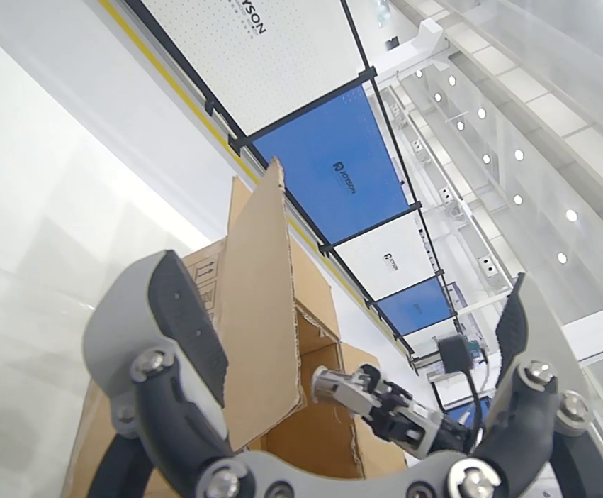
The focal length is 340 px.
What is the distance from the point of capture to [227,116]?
8.166ft

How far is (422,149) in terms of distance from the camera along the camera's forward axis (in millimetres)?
9364

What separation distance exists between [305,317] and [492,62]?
35.772 feet

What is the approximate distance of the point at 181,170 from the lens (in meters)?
1.889

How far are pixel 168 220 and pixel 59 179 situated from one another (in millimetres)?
171

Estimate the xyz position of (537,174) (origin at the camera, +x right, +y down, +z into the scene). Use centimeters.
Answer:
(618.7, -198.4, 814.6)

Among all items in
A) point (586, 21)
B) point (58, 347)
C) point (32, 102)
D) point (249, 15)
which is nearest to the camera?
point (58, 347)

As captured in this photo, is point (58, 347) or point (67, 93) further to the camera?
point (67, 93)

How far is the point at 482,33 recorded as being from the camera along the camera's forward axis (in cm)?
902.8

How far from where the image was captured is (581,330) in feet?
19.528

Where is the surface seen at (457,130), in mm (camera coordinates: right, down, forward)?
(4757, -3675, 9919)

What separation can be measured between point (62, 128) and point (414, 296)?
449.3 cm

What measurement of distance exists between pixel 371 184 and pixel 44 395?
2946 millimetres

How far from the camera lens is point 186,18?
2039 mm

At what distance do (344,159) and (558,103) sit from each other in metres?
8.043

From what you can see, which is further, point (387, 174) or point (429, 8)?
point (429, 8)

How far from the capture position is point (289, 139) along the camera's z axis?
2.650 m

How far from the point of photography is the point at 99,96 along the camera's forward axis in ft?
5.019

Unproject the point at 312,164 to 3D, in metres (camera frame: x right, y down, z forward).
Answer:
(0.091, -0.700, 2.832)

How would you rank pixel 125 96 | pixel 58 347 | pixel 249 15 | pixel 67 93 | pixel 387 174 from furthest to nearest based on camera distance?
pixel 387 174, pixel 249 15, pixel 125 96, pixel 67 93, pixel 58 347

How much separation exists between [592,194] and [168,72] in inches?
353.16

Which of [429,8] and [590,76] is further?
[429,8]

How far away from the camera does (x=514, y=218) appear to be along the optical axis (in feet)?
28.920
